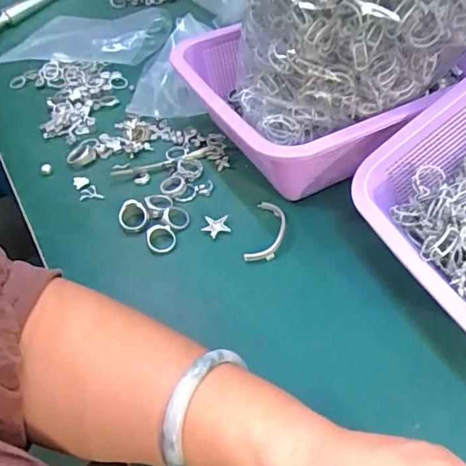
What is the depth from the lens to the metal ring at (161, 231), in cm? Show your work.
Edges: (145, 239), (176, 239)
True size across the view ≈ 2.6 cm
Size in the image = 176 - 145 = 31 px
Focal length ≈ 480 px
Depth = focal length · true size / size in the image = 480 · 2.6 / 31 = 40.3 cm
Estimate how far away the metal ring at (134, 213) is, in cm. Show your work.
Edges: (133, 199), (133, 232)
True size across the view ≈ 2.9 cm
Size in the image = 232 - 199 = 33 px
Depth = focal length · true size / size in the image = 480 · 2.9 / 33 = 42.2 cm
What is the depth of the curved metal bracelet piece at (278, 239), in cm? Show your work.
Edges: (270, 202), (252, 262)
True size across the view ≈ 5.2 cm
Size in the image = √((270 - 252)² + (262 - 202)²) = 63 px
Depth = focal length · true size / size in the image = 480 · 5.2 / 63 = 39.6 cm
